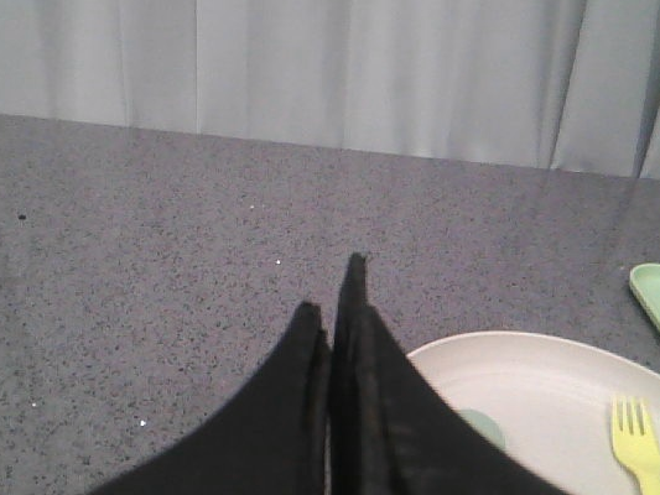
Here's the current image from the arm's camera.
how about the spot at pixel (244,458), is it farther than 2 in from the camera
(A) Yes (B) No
(A)
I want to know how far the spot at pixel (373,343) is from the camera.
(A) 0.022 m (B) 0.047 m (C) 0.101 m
(C)
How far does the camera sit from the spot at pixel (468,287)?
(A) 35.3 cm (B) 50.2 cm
(B)
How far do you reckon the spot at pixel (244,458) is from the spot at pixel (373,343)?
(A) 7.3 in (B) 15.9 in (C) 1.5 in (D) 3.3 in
(C)
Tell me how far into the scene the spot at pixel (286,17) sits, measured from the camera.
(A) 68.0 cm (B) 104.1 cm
(A)
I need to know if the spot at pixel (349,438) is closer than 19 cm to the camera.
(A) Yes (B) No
(A)
